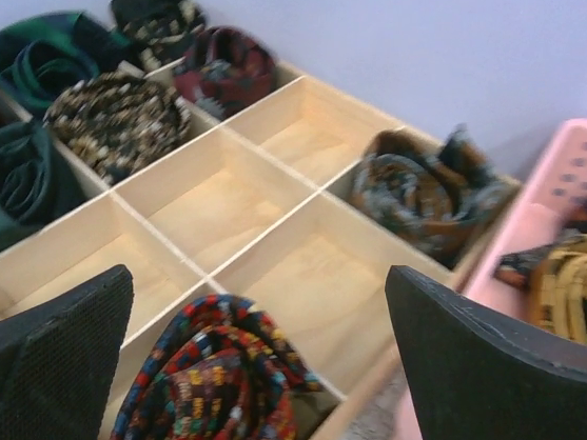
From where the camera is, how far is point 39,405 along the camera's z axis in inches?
3.38

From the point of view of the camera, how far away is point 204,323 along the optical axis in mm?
240

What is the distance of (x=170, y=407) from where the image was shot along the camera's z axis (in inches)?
8.08

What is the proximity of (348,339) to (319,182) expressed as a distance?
15.3 centimetres

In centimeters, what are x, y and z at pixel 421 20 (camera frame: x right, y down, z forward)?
(10.6, -16.6, 38.6)

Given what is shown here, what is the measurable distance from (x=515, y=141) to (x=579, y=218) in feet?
0.279

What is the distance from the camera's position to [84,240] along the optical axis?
0.334m

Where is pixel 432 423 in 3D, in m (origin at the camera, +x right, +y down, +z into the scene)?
(0.034, 0.051, 0.115)

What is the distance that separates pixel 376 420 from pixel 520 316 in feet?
0.436

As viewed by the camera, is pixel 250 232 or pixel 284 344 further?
pixel 250 232

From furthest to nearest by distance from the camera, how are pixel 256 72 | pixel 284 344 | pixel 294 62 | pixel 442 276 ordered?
pixel 294 62, pixel 256 72, pixel 442 276, pixel 284 344

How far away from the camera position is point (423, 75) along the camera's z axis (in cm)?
41.5

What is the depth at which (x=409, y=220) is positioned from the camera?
0.310 m

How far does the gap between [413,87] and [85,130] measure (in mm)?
293

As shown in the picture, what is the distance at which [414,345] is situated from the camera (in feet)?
0.423

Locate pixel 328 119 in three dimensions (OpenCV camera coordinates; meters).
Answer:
(0.034, -0.100, 0.456)

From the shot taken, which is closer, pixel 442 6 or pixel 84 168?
pixel 84 168

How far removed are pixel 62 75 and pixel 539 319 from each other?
1.438 feet

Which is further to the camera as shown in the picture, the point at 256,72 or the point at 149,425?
the point at 256,72

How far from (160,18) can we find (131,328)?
34.3cm

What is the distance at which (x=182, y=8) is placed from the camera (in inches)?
19.56

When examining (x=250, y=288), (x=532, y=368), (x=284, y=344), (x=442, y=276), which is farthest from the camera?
(x=250, y=288)

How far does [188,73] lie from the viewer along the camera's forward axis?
406 millimetres
